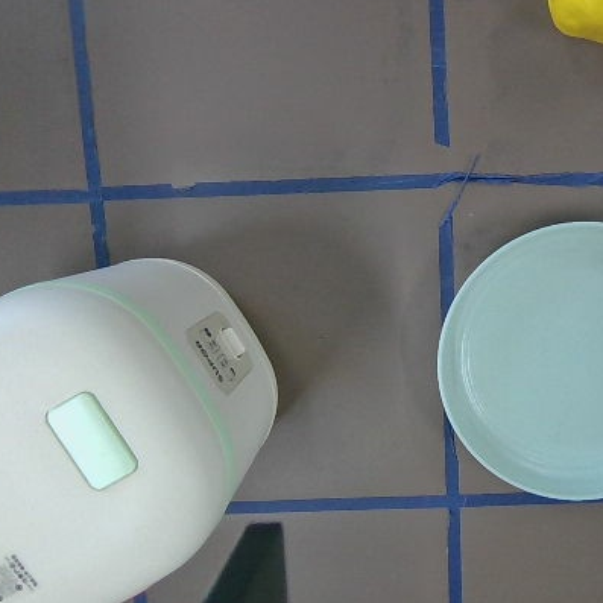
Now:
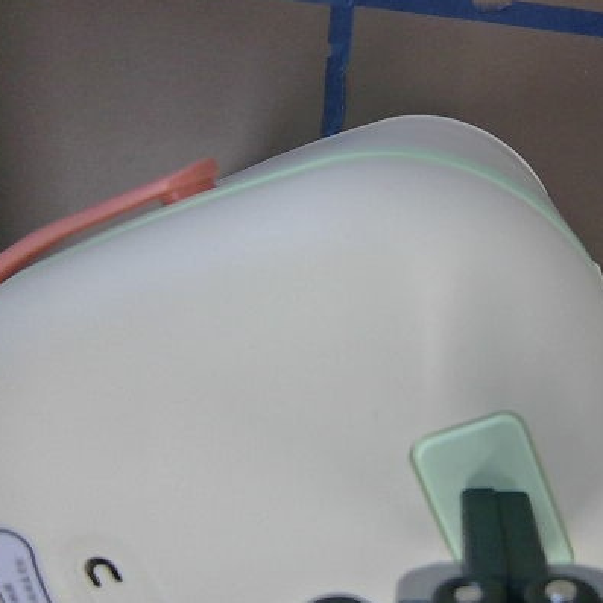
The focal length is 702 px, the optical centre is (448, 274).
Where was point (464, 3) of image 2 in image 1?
[167, 189]
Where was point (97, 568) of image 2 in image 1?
out of view
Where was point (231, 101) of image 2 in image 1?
[39, 268]
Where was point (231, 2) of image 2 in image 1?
[30, 210]
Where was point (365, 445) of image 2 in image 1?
[25, 419]
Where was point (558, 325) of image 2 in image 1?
[109, 349]
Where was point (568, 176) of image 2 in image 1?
[255, 280]
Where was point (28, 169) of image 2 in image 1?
out of view
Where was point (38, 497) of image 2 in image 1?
out of view
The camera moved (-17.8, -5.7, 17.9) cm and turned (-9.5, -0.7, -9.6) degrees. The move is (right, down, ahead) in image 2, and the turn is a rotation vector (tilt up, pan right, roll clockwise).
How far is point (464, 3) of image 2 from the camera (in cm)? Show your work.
Match in image 1: (167, 189)
Lens distortion: small
With the camera's turn undone = (167, 189) rotated by (9.5, 0.7, 9.6) degrees = (194, 21)
Parallax in x = 194 − 464 = -270 px
Pixels from centre = 194 − 448 = -254 px
Depth = (focal length × move right − pixels from centre × move ahead) ÷ parallax = (702 × (-17.8) − (-254) × 17.9) ÷ (-270) = (-12495.6 − (-4546.6)) ÷ (-270) = -7949 ÷ (-270) = 29.4 cm
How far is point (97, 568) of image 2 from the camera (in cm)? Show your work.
Match in image 1: out of view, so can't triangulate
Depth ≈ 16.2 cm
